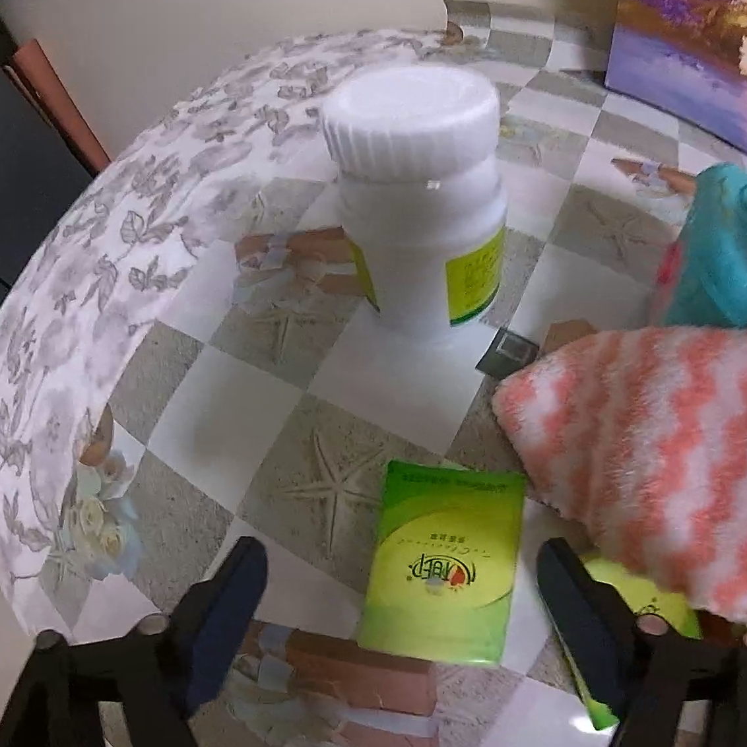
open gripper how much for the green packet at pixel (450, 528)? Round it.
Around 2 inches

The green packet at pixel (450, 528) and the pink-and-white fluffy cloth at pixel (691, 447): which one is nearer to the camera?
The pink-and-white fluffy cloth

